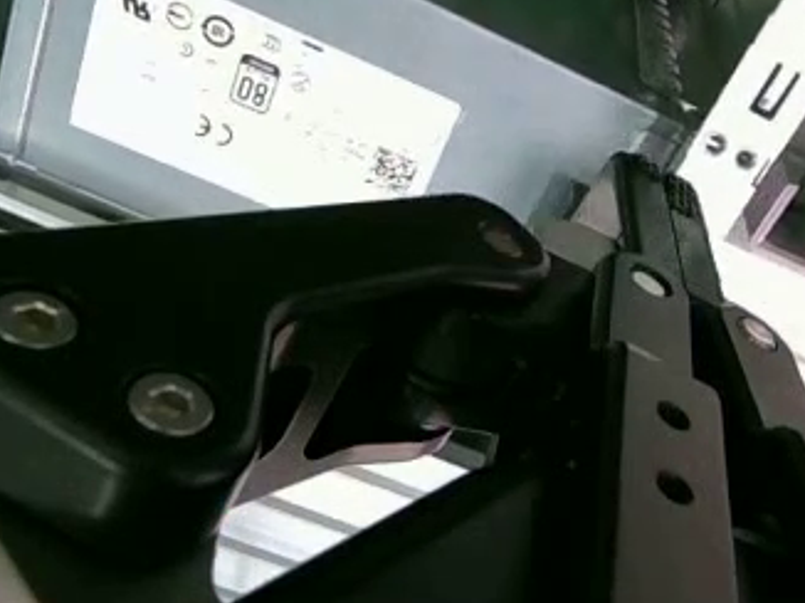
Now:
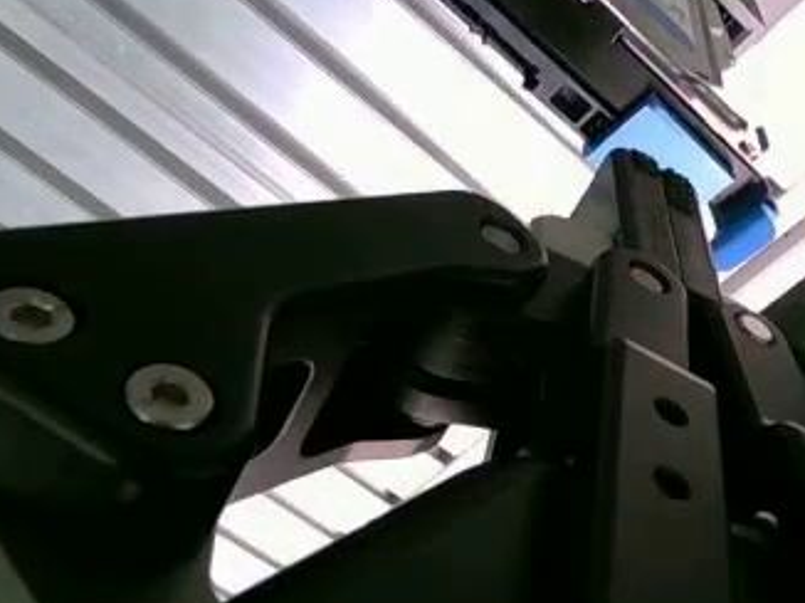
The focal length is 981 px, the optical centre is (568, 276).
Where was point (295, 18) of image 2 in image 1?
hidden
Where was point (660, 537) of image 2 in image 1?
on the gripper
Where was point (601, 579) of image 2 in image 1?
on the gripper
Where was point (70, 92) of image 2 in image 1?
hidden
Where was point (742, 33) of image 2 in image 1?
out of view
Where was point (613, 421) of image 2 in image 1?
on the gripper
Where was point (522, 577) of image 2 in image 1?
on the gripper
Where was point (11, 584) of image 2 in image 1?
on the gripper
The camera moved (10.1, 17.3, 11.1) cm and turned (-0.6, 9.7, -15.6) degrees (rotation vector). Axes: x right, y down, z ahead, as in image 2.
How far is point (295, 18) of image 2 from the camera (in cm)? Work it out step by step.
Match in image 1: hidden, so can't triangulate
Depth ≈ 35.6 cm
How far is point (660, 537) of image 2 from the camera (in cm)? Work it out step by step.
Match in image 1: it moves with the camera, so can't triangulate
Depth ≈ 7.7 cm
